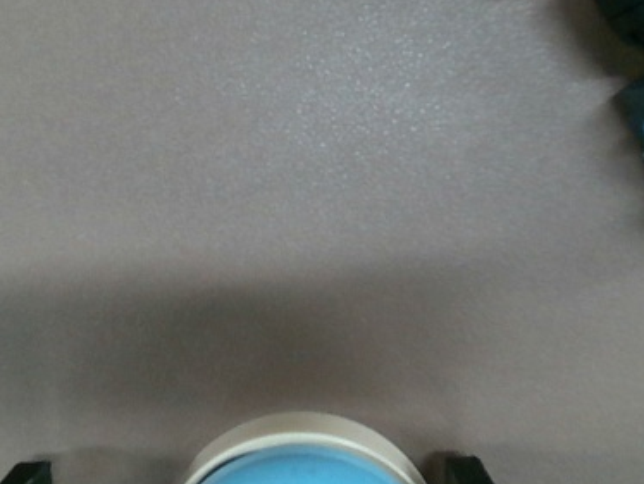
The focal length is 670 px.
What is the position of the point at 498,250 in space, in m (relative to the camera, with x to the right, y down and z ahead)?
(0.038, 0.002, 0.148)

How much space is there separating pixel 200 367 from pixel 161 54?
0.070 m

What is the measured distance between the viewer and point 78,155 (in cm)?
14.5

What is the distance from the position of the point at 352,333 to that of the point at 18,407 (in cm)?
7.8

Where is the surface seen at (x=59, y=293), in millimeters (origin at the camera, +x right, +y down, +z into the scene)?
(-59, 12, 147)

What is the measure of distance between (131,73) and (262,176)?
0.037 meters

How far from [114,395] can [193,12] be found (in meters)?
0.087

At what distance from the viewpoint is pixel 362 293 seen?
148 mm

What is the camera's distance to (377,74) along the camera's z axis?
0.474 ft

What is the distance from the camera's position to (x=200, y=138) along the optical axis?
0.145 meters

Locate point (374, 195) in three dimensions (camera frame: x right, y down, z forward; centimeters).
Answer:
(1.1, -1.0, 14.6)

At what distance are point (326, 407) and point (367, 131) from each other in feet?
0.203

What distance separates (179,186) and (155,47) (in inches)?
1.21

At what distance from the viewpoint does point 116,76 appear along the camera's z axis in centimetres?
14.3

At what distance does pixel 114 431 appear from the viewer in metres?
0.149

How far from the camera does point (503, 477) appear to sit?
0.152 meters

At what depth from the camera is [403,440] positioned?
151 millimetres

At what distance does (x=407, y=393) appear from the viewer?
150mm
